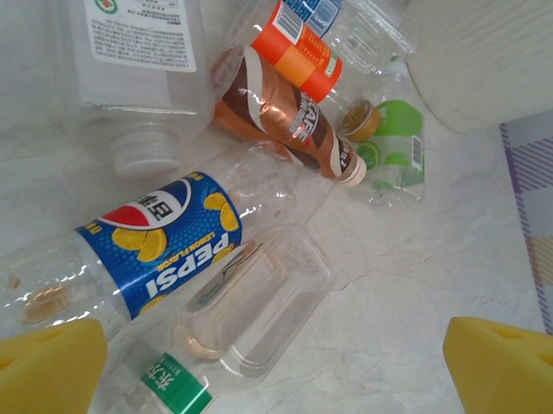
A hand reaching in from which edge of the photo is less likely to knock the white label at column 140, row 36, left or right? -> Right.
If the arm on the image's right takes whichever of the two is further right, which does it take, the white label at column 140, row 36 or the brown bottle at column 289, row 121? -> The brown bottle.
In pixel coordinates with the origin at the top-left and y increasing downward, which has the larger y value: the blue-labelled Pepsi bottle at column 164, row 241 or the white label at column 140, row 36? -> The blue-labelled Pepsi bottle.
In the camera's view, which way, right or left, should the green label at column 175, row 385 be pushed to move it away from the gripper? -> Left.
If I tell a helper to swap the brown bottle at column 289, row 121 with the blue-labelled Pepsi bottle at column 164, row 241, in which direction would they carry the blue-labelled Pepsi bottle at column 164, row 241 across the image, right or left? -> Right.
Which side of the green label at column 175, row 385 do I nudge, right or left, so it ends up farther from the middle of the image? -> Right.
